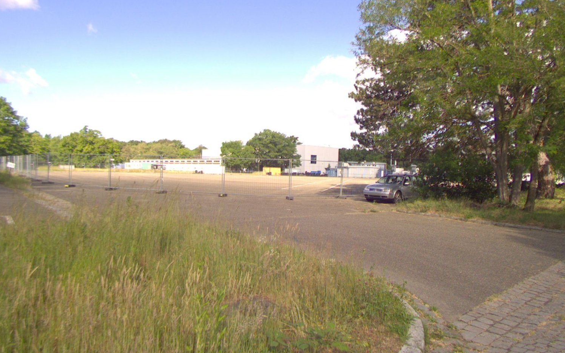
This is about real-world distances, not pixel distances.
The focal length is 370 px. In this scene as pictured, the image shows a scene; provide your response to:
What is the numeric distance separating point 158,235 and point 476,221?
1112 cm

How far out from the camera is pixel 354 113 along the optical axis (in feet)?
84.7

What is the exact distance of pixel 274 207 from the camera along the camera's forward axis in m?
14.3

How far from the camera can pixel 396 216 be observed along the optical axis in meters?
13.2

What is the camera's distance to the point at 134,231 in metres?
5.26

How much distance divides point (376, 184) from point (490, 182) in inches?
193

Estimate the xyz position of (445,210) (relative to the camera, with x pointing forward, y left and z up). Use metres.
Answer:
(14.10, -6.05, -1.22)

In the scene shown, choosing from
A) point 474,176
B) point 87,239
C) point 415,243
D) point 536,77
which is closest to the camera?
point 87,239

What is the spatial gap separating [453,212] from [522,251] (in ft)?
20.5

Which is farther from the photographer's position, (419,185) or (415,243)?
(419,185)

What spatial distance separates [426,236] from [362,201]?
990cm

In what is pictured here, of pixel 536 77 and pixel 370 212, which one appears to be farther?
pixel 370 212

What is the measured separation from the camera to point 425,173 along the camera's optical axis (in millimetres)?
16815

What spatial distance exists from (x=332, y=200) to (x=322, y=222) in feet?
26.4

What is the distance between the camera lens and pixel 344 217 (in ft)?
39.3

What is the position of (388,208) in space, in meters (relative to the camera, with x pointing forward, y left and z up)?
(16.00, -4.47, -1.29)

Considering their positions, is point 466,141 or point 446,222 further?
point 466,141

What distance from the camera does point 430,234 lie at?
9.29 m

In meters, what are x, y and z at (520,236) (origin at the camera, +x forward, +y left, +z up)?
(9.70, -6.01, -1.45)

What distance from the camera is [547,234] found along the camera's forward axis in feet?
33.6

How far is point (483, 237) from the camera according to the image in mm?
9294

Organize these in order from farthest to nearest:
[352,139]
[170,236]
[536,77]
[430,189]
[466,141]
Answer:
[352,139] > [466,141] > [430,189] > [536,77] > [170,236]

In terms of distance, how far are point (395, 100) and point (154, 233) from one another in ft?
65.4
